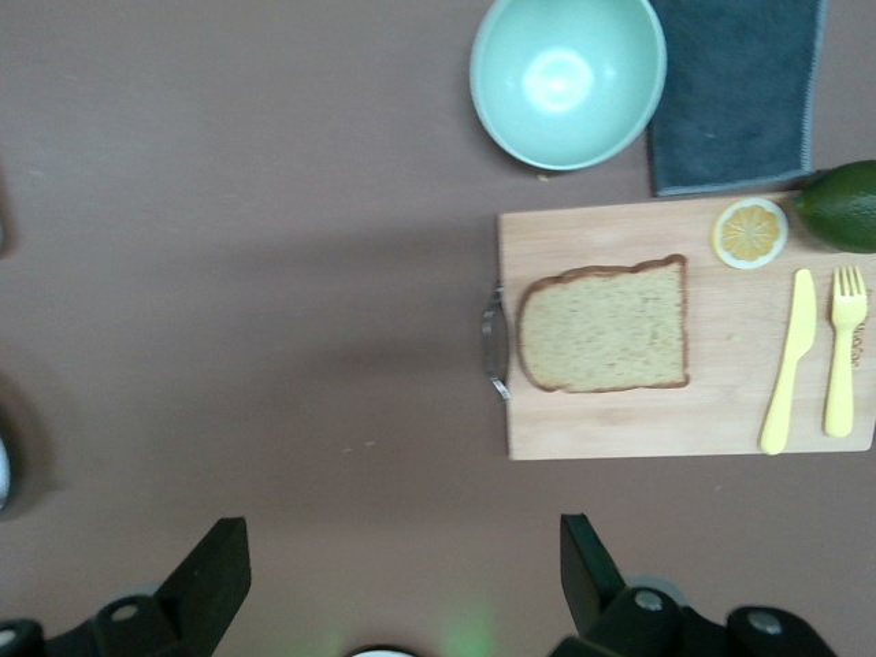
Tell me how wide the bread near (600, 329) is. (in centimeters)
14 cm.
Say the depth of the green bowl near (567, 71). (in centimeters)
41 cm.
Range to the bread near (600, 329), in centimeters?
45 cm.
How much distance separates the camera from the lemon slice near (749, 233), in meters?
0.43 m.
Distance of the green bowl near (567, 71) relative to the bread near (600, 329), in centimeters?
21 cm.
